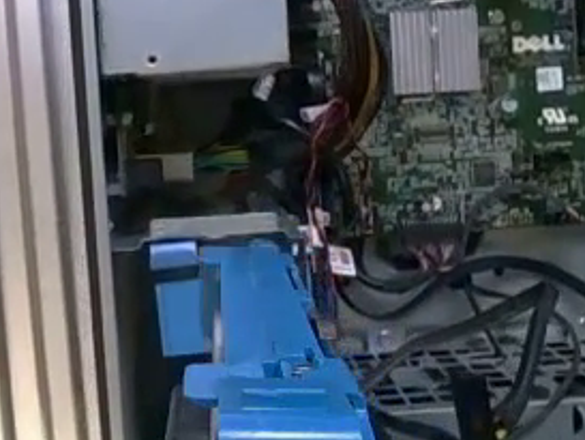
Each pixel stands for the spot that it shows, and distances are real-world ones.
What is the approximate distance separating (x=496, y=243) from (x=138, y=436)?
0.780ft

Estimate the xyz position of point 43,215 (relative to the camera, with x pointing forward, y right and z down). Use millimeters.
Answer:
(459, -137, -2)

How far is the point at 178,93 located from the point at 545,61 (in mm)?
199

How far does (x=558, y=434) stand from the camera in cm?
38.2

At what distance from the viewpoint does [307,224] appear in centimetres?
39.4

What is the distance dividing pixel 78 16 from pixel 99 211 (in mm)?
66

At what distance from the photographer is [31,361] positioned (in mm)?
465

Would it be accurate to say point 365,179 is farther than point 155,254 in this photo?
Yes

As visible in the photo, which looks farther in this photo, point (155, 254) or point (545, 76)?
point (545, 76)

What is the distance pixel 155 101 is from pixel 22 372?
203 mm

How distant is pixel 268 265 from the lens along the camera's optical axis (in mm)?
220

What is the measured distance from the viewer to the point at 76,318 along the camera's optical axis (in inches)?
18.57

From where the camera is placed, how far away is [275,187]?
38.7 centimetres

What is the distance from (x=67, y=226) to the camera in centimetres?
46.5

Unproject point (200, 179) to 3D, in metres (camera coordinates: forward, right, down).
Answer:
(0.364, -0.040, -0.018)

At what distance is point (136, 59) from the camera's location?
0.925 feet

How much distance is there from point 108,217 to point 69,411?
213 millimetres

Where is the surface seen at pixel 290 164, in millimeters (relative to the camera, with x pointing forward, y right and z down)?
(387, -2, -26)

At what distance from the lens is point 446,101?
1.458 feet

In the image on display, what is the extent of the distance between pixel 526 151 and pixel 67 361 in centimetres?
27.1
